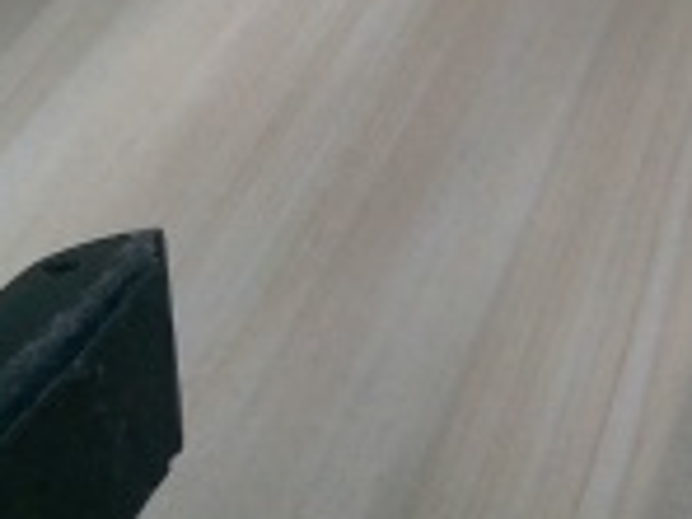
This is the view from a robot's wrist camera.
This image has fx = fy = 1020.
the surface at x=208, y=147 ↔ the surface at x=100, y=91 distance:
0.9 inches
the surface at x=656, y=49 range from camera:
6.9 inches
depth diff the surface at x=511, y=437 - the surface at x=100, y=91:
-1.4 inches
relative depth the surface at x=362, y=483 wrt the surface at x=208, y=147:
-1.1 inches
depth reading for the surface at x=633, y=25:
7.0 inches
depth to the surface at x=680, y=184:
6.4 inches
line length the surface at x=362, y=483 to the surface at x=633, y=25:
3.8 inches
